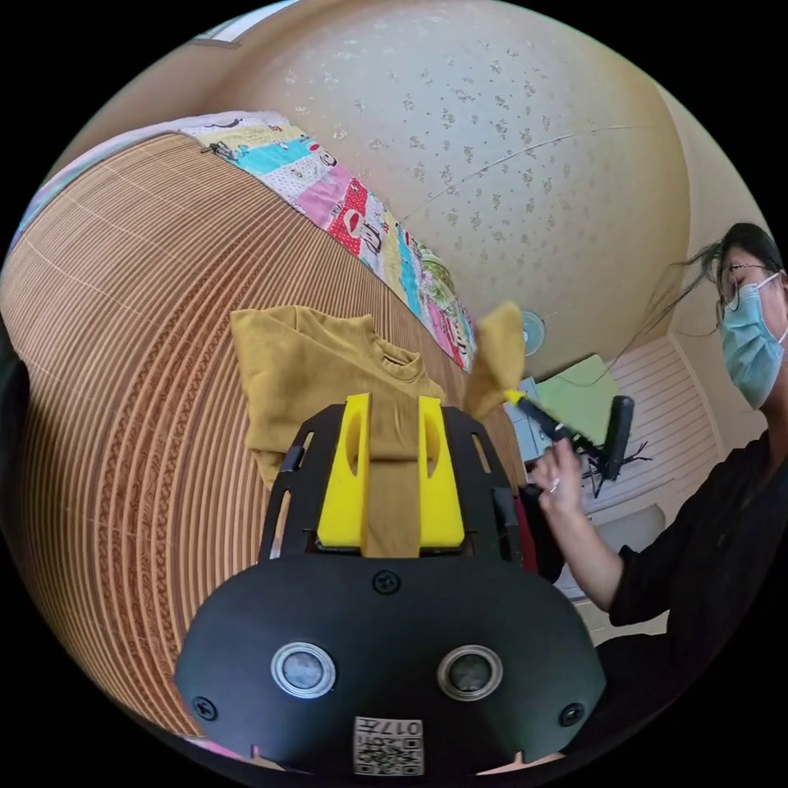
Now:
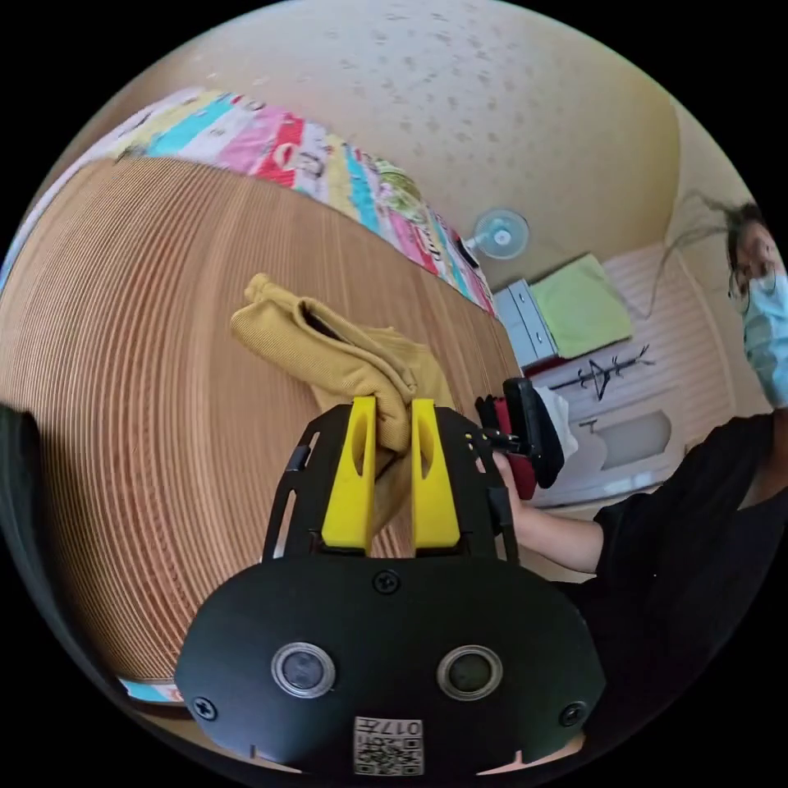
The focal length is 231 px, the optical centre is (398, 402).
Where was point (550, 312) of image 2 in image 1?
[553, 410]
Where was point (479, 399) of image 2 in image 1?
hidden
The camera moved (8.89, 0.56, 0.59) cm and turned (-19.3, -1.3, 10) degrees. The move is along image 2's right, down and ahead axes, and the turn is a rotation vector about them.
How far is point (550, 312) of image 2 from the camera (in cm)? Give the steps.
Same point in image 1: (553, 410)
Lens distortion: too large to triangulate
Estimated depth ~ 214.3 cm
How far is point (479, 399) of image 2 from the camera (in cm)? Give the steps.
Same point in image 1: hidden, so can't triangulate
Estimated depth ~ 77.9 cm
